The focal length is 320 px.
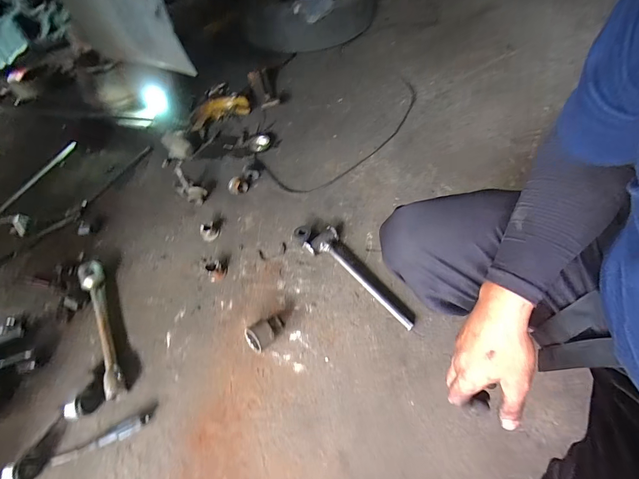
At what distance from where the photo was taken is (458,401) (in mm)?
421

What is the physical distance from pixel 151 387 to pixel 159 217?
0.546 m

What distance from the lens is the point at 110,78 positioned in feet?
4.413

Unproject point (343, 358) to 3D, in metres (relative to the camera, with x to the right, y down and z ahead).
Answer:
(0.055, 0.272, 0.742)

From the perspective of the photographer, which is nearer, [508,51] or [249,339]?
[249,339]

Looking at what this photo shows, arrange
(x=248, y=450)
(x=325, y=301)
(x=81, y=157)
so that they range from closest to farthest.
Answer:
(x=248, y=450), (x=325, y=301), (x=81, y=157)

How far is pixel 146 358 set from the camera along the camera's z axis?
0.785 meters

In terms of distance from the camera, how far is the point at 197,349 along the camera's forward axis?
794 mm

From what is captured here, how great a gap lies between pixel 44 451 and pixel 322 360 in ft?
1.969

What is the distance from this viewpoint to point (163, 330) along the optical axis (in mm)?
828

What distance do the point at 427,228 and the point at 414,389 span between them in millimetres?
401

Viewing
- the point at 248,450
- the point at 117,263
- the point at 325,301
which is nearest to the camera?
the point at 248,450

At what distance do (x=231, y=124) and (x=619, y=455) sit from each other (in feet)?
4.950

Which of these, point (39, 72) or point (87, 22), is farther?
point (39, 72)

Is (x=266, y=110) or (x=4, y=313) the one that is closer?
(x=4, y=313)

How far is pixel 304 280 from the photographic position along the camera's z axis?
877 millimetres

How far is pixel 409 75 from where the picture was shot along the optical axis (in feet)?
4.969

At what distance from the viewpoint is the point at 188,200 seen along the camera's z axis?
1077mm

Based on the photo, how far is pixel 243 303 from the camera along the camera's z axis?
0.843 metres

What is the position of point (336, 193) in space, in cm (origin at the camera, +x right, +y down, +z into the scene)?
(5.5, -15.4, 107.4)

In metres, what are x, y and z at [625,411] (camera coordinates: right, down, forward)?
(0.327, 0.185, 0.346)

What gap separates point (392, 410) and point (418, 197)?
0.635m

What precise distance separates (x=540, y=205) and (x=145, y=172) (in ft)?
4.017
